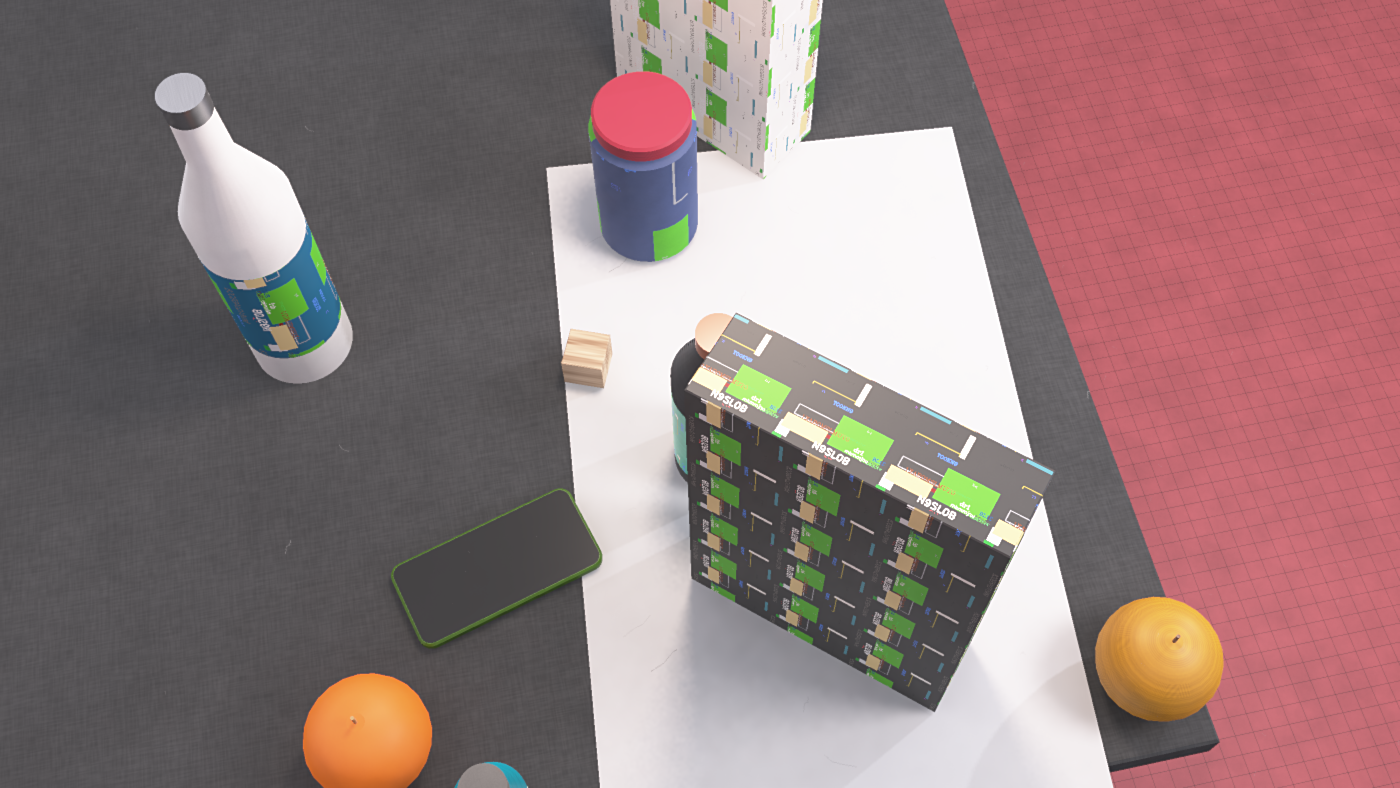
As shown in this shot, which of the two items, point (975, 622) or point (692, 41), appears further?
point (692, 41)

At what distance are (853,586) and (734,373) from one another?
0.585 ft

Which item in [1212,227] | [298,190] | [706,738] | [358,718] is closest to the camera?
[358,718]

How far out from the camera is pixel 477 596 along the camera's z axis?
3.435ft

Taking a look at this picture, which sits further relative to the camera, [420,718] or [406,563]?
[406,563]

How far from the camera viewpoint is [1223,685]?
183.3 cm

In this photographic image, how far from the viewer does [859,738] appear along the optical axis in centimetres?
100.7

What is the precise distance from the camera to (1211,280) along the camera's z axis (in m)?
2.102

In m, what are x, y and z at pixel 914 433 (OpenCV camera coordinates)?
(0.114, 0.021, 0.788)

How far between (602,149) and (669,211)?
0.257 feet

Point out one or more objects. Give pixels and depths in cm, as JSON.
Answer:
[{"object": "bottle", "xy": [254, 242], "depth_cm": 97.2}, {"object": "box", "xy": [848, 508], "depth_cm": 81.3}]

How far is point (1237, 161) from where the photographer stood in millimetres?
2197

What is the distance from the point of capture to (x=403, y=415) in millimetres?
1123

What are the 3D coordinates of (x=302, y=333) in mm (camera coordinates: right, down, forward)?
(-289, -44, 1079)

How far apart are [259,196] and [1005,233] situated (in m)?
0.580

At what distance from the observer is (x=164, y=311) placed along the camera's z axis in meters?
1.167

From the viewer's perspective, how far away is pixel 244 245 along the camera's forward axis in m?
0.971

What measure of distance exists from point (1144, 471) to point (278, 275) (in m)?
1.310
